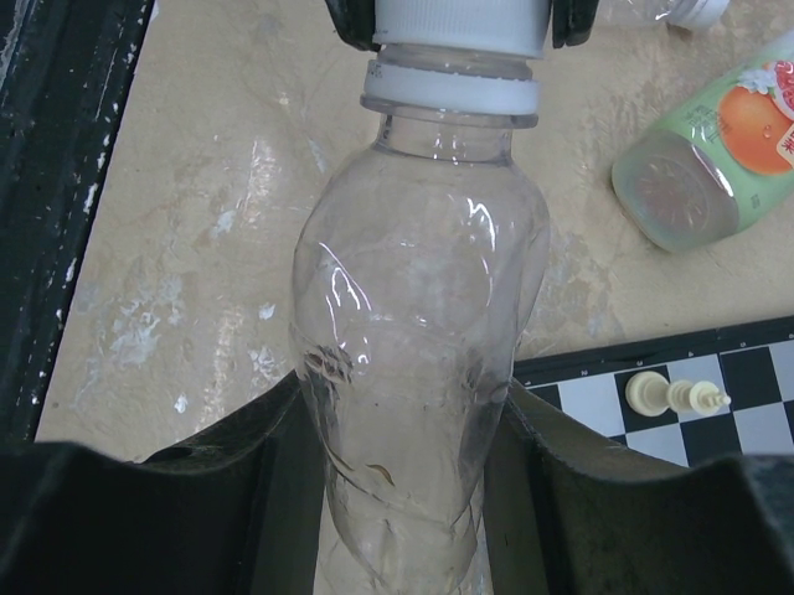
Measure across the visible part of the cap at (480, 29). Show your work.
True size ≈ 2.7 cm
Opposite edges: (376, 29), (546, 29)
Apparent size = 546 − 376 = 170 px
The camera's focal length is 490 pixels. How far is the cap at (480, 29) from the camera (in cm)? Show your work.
Distance from the camera = focal length × true size ÷ apparent size = 490 × 2.7 ÷ 170 = 7.8 cm
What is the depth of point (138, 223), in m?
0.28
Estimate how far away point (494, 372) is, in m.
0.09
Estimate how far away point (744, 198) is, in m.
0.25
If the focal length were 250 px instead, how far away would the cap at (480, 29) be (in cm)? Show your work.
Distance from the camera = focal length × true size ÷ apparent size = 250 × 2.7 ÷ 170 = 4.0 cm
